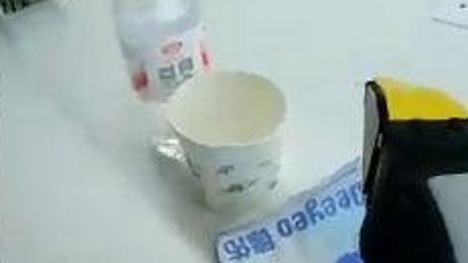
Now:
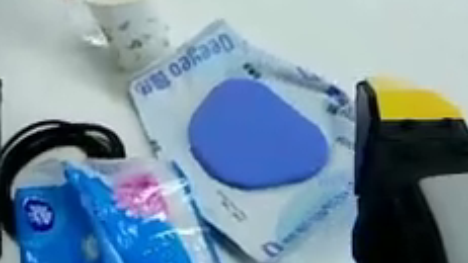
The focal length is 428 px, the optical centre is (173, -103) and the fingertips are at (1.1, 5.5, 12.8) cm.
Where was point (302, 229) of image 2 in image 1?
out of view
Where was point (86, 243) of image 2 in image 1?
out of view
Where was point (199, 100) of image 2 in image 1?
out of view
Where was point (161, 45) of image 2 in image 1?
[267, 187]
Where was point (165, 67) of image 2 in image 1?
[271, 224]
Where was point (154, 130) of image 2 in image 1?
out of view
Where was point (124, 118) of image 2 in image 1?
out of view
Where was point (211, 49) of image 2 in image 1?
[338, 203]
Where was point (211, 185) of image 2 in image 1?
out of view
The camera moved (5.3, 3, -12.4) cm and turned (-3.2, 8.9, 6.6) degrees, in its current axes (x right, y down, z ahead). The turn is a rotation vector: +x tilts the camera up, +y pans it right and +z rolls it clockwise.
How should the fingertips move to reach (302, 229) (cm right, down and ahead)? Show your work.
In image 1: out of view, so can't triangulate
Depth by eye ≈ 16.3 cm
Right of the camera ≈ 6.6 cm
Down from the camera ≈ 17.1 cm
From the fingertips = (right, down, depth) - fingertips = (6.6, 17.1, 16.3) - (1.1, 5.5, 12.8) = (5.5, 11.6, 3.5) cm
Would the fingertips close on that exact spot? no
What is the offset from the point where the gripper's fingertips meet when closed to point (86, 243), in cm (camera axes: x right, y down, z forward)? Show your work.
In image 1: out of view, so can't triangulate
Depth by eye ≈ 17.0 cm
Right of the camera ≈ -4.7 cm
Down from the camera ≈ 18.7 cm
From the fingertips = (right, down, depth) - fingertips = (-4.7, 18.7, 17.0) - (1.1, 5.5, 12.8) = (-5.8, 13.2, 4.2) cm
Would the fingertips close on that exact spot? no
